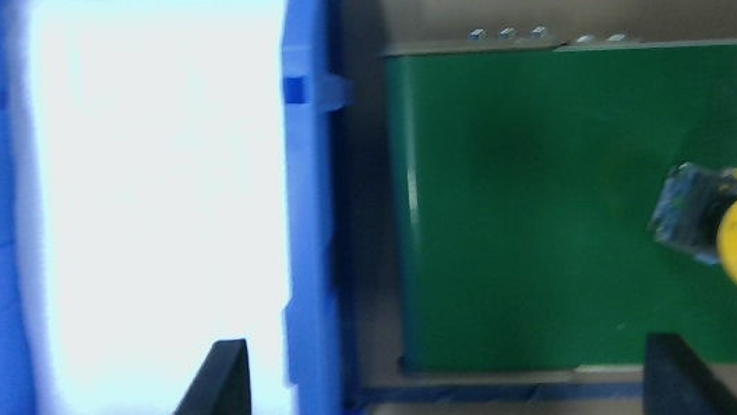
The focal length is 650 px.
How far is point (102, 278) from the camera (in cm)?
35.0
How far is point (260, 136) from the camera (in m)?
0.34
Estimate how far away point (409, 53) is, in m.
0.30
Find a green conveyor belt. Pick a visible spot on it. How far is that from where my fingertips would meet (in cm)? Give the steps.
Where the fingertips would meet: at (442, 353), depth ≈ 16.0 cm
Green conveyor belt: at (535, 157), depth ≈ 29.7 cm
Forward = object depth − fingertip depth = 29.7 − 16.0 = 13.7 cm
Right of the fingertips ≈ 5.3 cm
Down from the fingertips ≈ -4.1 cm
Distance = √(forward² + right² + down²) = √(13.7² + 5.3² + (-4.1)²) = 15.3 cm
